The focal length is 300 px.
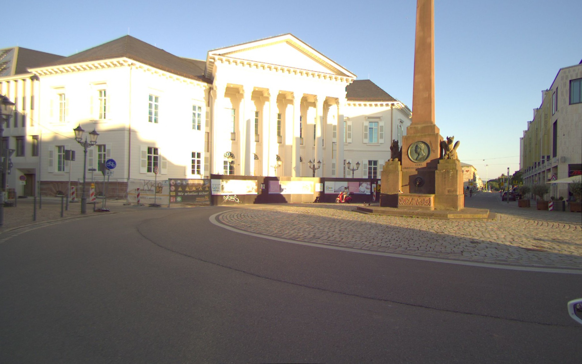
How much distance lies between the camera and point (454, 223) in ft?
35.1

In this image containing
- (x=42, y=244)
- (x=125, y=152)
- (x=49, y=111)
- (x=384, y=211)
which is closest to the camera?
(x=42, y=244)

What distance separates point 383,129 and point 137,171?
3153 centimetres

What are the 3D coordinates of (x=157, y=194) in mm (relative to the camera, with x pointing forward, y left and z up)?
(22184, 10117, -722)

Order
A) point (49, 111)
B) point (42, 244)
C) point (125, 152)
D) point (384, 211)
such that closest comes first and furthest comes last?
point (42, 244) → point (384, 211) → point (125, 152) → point (49, 111)

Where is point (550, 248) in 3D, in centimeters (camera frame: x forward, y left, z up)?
(694, -598, -143)

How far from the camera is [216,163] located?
32163 mm

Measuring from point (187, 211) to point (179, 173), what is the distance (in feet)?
61.8

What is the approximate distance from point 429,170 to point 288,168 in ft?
82.3

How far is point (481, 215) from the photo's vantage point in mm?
12699

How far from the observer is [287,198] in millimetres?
30079

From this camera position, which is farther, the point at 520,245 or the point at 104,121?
the point at 104,121

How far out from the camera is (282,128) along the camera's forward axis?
3859cm

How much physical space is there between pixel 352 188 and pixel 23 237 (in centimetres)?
2773

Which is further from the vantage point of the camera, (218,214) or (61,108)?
(61,108)

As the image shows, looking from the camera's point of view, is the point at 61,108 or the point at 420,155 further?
the point at 61,108

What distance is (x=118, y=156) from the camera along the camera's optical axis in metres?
29.1

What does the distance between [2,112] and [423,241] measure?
563 inches

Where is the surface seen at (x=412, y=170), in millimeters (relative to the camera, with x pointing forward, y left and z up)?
(15227, -6071, 666)

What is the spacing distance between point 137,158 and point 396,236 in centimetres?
2903

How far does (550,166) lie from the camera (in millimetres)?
36200

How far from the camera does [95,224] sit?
10.6m

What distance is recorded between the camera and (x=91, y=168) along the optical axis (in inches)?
1083
